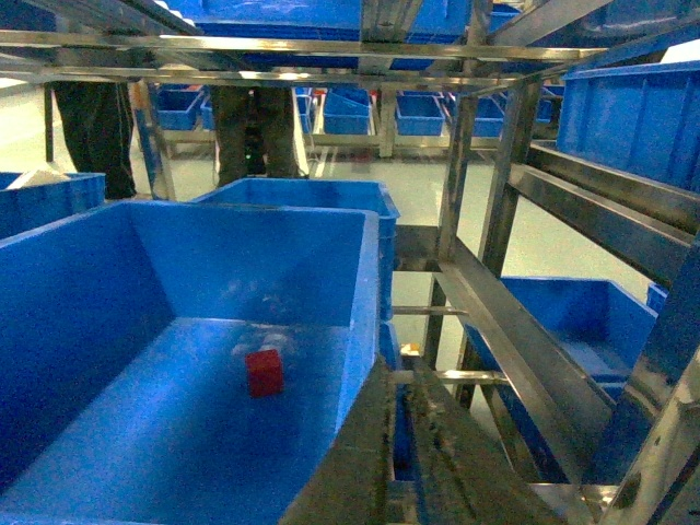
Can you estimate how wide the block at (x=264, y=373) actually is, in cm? 3.7 centimeters
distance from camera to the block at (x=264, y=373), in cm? 47.1 centimeters
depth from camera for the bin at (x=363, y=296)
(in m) 0.310 meters
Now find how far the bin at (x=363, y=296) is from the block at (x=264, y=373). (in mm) 213 millimeters
